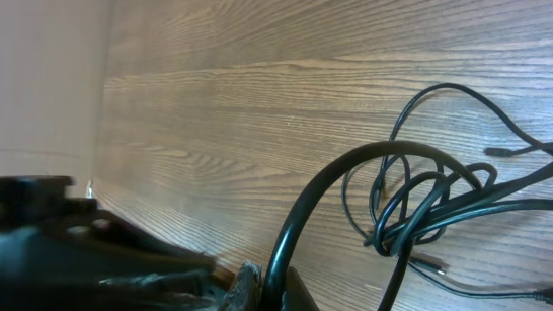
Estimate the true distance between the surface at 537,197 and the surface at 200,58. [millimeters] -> Around 571 mm, point to point.
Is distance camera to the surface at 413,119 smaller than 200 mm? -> nope
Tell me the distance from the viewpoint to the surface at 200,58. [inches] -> Depth: 25 in.
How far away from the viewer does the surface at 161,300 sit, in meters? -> About 0.16 m.
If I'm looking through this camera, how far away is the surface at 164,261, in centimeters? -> The camera is 15 cm from the surface at 164,261.
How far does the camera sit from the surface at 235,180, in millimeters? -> Somewhere near 553 mm.
